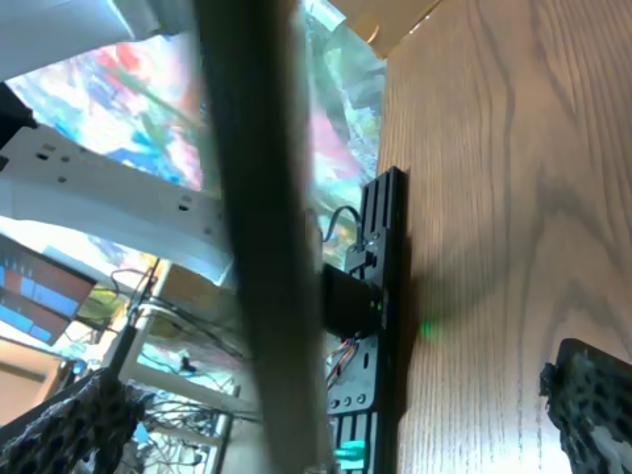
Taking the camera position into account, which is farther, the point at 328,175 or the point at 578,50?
the point at 328,175

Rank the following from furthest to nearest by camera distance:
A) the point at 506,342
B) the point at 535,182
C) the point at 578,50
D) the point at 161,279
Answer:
the point at 161,279
the point at 578,50
the point at 535,182
the point at 506,342

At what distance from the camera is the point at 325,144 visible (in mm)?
1048

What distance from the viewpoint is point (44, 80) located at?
3.338 feet

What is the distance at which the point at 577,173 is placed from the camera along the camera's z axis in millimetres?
341

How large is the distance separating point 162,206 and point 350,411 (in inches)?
9.70

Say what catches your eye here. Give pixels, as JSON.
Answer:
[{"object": "blurred dark bar", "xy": [252, 225]}]

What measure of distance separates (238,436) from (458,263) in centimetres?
225.3

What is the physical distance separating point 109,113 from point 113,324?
1.37 metres

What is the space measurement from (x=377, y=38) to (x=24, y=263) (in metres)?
1.44

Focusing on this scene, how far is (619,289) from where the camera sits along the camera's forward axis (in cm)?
27.3

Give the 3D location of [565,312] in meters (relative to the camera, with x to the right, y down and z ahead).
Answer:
(0.175, 0.053, 0.296)

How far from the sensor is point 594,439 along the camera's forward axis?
8.0 centimetres

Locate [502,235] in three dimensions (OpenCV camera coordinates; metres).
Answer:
(0.166, -0.002, 0.377)

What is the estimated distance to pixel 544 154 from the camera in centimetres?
37.7

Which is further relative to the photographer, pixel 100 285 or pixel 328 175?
pixel 100 285

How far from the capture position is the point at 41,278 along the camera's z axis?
62.12 inches

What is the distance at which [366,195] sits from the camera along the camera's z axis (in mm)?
582
